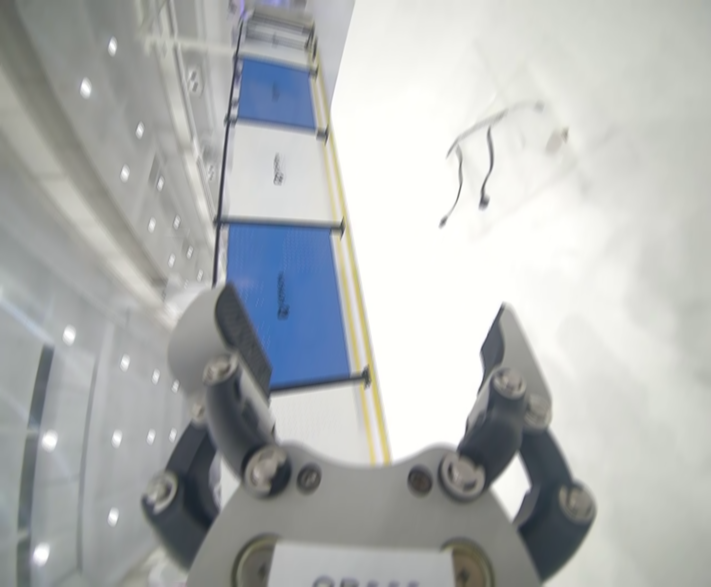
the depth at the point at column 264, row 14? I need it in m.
3.28m
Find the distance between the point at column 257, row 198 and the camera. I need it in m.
2.42m
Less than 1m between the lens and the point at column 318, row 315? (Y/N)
N
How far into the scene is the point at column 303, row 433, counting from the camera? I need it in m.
1.91m
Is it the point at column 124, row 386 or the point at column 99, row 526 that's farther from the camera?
the point at column 124, row 386
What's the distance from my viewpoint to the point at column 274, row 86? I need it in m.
2.97m
